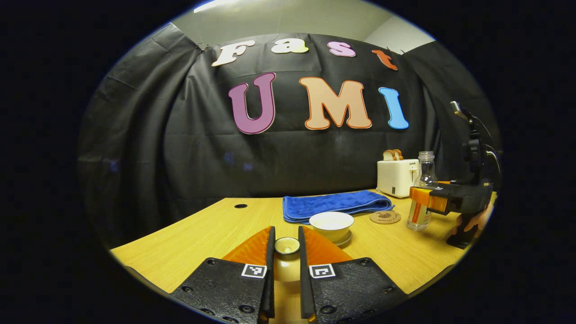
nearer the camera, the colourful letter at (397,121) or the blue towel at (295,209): the blue towel
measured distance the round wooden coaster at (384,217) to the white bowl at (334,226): 193 millimeters
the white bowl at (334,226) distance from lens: 219 millimeters
